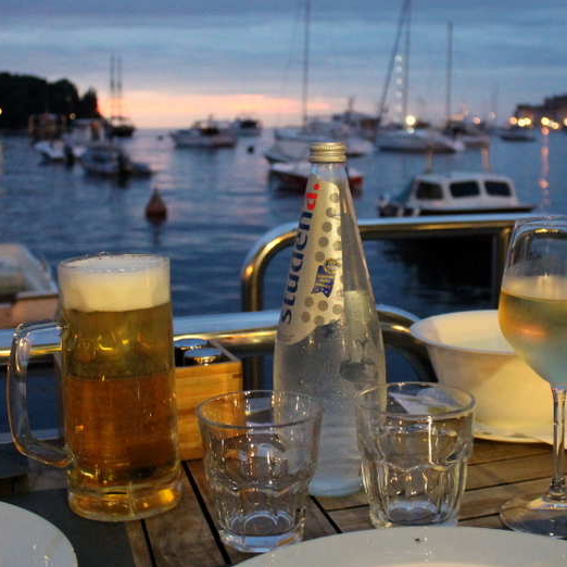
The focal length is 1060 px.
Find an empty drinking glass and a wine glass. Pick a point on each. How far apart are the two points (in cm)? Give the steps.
Empty drinking glass: at (261, 464), depth ≈ 65.4 cm
Wine glass: at (558, 340), depth ≈ 69.0 cm
Gap across the image ≈ 20.5 cm
Depth gap = 69.0 - 65.4 = 3.6 cm
Total distance = √(gap across the image² + depth gap²) = √(20.5² + 3.6²) = 20.8 cm
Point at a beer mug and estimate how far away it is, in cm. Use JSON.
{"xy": [108, 387], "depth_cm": 67.7}
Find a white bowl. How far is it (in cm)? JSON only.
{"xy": [489, 370], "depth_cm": 81.0}
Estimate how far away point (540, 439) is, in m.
0.799
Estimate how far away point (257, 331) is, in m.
0.945
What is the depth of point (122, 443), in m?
0.679
